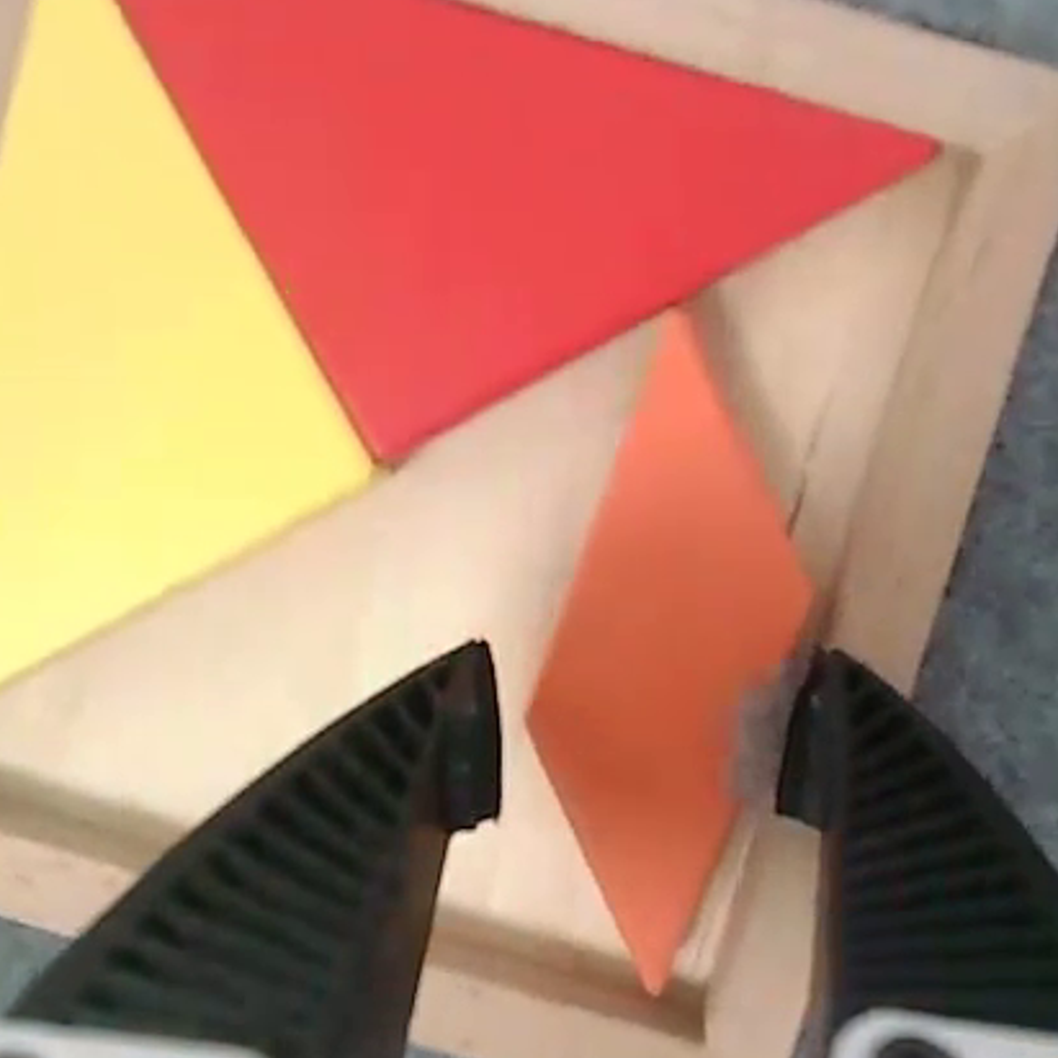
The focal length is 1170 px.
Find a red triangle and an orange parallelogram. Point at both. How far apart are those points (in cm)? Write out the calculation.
Red triangle: at (469, 168), depth ~ 13.6 cm
Orange parallelogram: at (668, 616), depth ~ 13.5 cm
Offset in the image plane ~ 5.7 cm
Depth offset = 13.6 - 13.5 = 0.1 cm
Distance = sqrt(offset in the image plane**2 + depth offset**2) = sqrt(5.7**2 + 0.1**2) = 5.7 cm
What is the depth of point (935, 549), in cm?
13.2
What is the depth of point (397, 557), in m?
0.143
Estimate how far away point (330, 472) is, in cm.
13.8
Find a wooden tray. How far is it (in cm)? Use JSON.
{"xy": [1018, 266], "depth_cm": 12.9}
